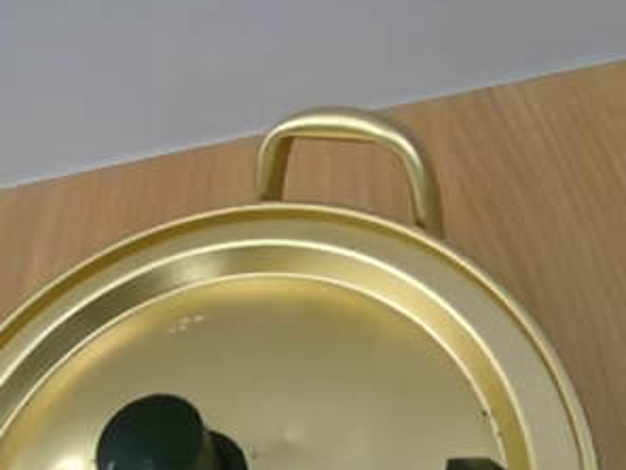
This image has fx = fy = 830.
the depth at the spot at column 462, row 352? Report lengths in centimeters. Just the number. 19.3
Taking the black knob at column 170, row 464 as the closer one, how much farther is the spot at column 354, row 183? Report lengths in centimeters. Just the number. 17.6
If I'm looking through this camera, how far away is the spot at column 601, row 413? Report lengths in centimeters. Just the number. 24.7
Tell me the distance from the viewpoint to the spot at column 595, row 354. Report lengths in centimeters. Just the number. 26.0
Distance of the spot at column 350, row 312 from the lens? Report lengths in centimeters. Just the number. 20.9
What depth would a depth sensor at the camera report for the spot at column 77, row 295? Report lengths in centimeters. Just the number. 22.8
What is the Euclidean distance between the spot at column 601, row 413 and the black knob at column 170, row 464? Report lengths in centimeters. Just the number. 14.6
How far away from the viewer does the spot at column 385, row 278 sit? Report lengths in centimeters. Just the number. 20.8
